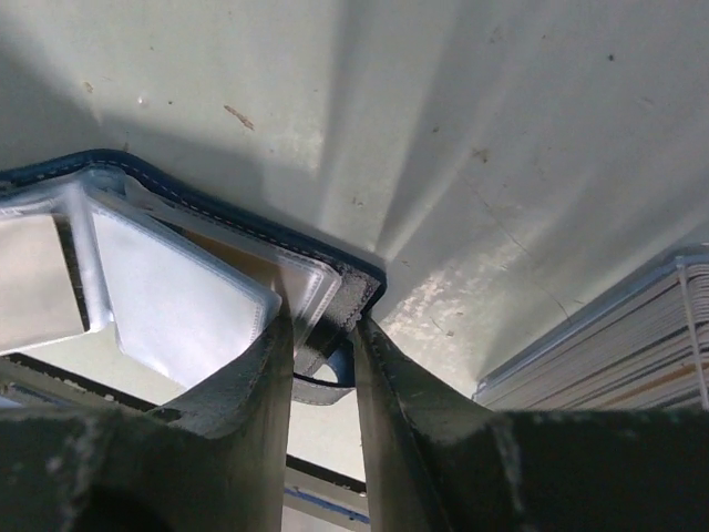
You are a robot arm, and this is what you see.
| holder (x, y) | x=171, y=294 |
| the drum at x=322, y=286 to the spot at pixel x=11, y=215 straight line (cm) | No drum visible |
